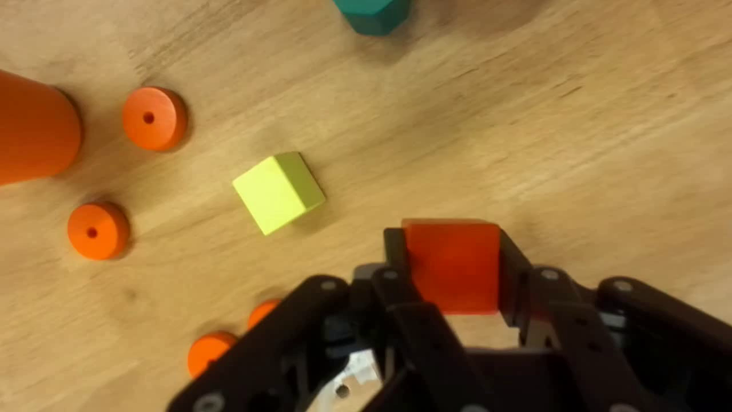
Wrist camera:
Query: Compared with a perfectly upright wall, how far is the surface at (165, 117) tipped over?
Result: 89°
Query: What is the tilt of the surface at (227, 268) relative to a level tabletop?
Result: 0°
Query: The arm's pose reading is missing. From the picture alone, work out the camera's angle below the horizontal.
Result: 78°
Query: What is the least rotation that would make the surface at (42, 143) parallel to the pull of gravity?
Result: 9°
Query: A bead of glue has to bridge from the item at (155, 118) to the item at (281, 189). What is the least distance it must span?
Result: 0.05 m
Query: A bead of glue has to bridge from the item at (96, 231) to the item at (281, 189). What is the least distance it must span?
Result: 0.09 m
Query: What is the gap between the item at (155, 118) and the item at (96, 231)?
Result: 0.04 m
